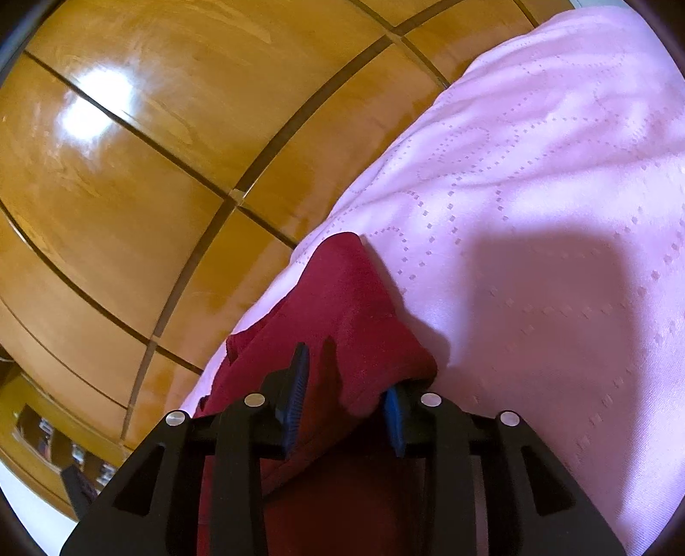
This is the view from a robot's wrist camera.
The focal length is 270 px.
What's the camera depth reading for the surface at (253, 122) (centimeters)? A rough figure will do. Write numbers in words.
Thirty-five centimetres.
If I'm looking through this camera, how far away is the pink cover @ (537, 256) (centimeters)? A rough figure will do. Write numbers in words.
Ten centimetres.
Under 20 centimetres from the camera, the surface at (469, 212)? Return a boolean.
True
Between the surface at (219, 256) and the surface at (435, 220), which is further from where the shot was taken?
The surface at (219, 256).
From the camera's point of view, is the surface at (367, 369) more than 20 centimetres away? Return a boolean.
False
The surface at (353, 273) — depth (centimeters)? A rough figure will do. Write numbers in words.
Seventeen centimetres.
